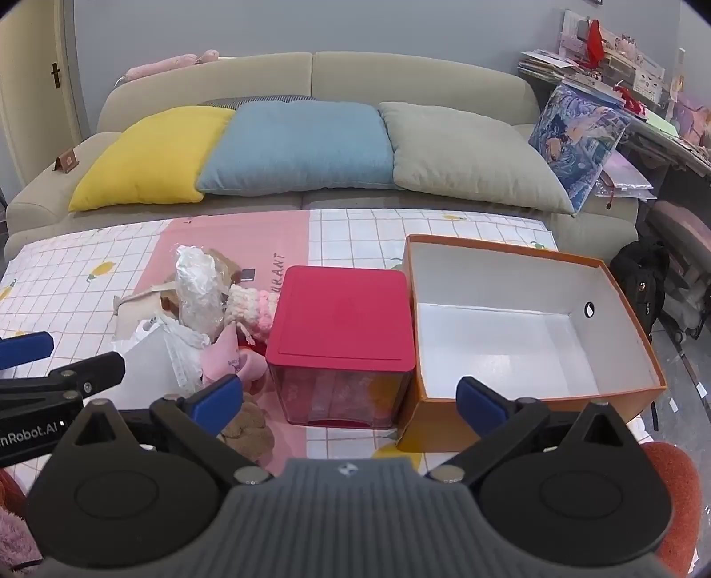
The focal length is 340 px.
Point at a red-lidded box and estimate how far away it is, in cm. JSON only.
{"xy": [341, 342], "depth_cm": 26.9}
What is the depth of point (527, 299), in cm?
43.8
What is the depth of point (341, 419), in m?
0.325
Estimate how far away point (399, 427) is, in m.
0.309
